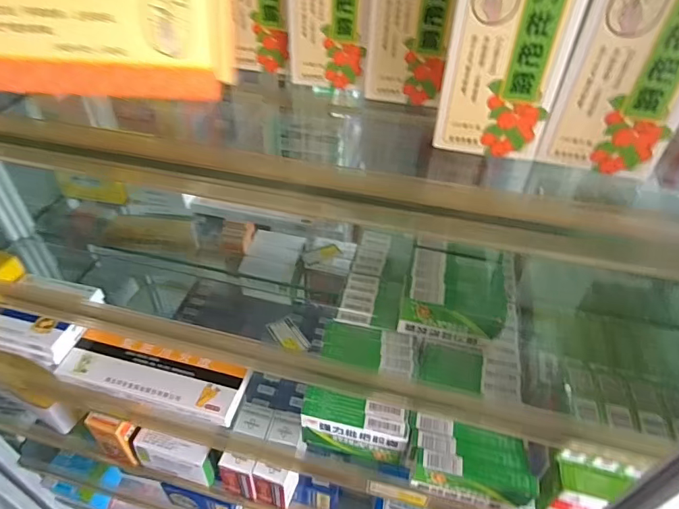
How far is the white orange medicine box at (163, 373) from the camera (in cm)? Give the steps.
Endpoints: (69, 352), (241, 401)
Real span ~ 25.0 cm
Span in the image = sqrt((241 - 69)**2 + (401 - 352)**2) = 179 px
Focal length ~ 450 px
Depth = focal length * real span / span in the image = 450 * 25.0 / 179 = 62.8 cm
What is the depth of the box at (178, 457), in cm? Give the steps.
Endpoints: (132, 444), (214, 469)
Real span ~ 13.4 cm
Span in the image = sqrt((214 - 132)**2 + (469 - 444)**2) = 86 px
Depth = focal length * real span / span in the image = 450 * 13.4 / 86 = 70.1 cm
